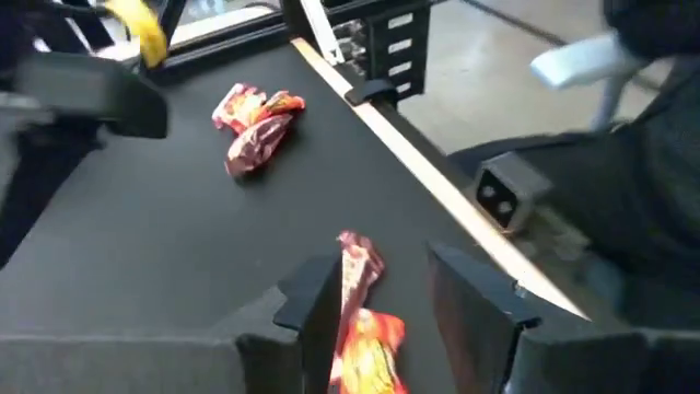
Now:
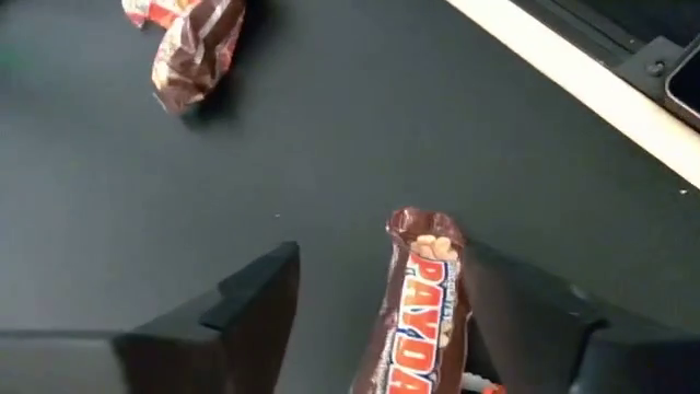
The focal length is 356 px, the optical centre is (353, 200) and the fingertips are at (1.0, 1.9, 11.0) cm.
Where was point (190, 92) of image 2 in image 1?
[246, 164]
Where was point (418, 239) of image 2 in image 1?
[351, 246]
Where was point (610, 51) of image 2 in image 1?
[461, 182]
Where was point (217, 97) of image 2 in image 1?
[258, 171]
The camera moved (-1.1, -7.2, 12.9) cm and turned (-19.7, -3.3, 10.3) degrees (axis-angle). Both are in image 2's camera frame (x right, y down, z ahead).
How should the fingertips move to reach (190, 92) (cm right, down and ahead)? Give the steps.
Match in image 1: (246, 164)
Lens distortion: small
With the camera's turn undone = (246, 164) rotated by (19.7, 3.3, -10.3) degrees = (243, 53)
Disparity in x = 243 − 190 = 53 px
Pixels from centre = 243 − 353 = -110 px
Depth = (focal length × move right − pixels from centre × move ahead) ÷ disparity = (356 × (-1.1) − (-110) × 12.9) ÷ 53 = (-391.6 − (-1419)) ÷ 53 = 1027.4 ÷ 53 = 19.4 cm
Right of the camera = (x − centre x) × depth ÷ focal length = (190 − 353) × 19.4 ÷ 356 = -8.9 cm
Down from the camera = (y − centre y) × depth ÷ focal length = (92 − 200) × 19.4 ÷ 356 = -5.9 cm
Offset = (right, down, depth) − fingertips = (-8.9, -5.9, 19.4) − (1.0, 1.9, 11.0) = (-9.9, -7.8, 8.4) cm
If I closed now, would that point be between the fingertips? no
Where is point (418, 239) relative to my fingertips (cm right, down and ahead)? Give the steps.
Match in image 1: (351, 246)
Lens distortion: small
With the camera's turn undone = (351, 246) rotated by (19.7, 3.3, -10.3) degrees = (369, 120)
Disparity in y = 120 − 239 = -119 px
Pixels from centre = 120 − 200 = -80 px
Depth = (focal length × move down − pixels from centre × move ahead) ÷ disparity = (356 × (-7.2) − (-80) × 12.9) ÷ (-119) = (-2563.2 − (-1032)) ÷ (-119) = -1531.2 ÷ (-119) = 12.9 cm
Right of the camera = (x − centre x) × depth ÷ focal length = (418 − 353) × 12.9 ÷ 356 = 2.4 cm
Down from the camera = (y − centre y) × depth ÷ focal length = (239 − 200) × 12.9 ÷ 356 = 1.4 cm
Offset = (right, down, depth) − fingertips = (2.4, 1.4, 12.9) − (1.0, 1.9, 11.0) = (1.4, -0.5, 1.9) cm
If I closed now, would that point be between the fingertips? no
